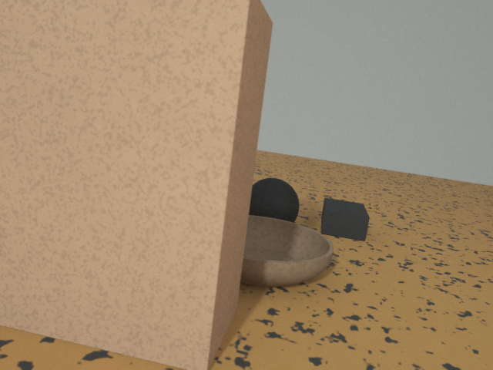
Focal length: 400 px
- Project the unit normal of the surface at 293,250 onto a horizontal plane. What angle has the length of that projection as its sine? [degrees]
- about 38 deg
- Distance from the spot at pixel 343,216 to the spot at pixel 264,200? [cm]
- about 9.6 cm
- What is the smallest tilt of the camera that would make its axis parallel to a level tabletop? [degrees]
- about 11 deg
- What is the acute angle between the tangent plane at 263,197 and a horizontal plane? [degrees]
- about 64 deg
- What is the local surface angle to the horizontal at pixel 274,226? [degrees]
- about 81 deg
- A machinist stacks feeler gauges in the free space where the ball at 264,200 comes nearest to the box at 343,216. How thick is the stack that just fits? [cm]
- about 3.3 cm
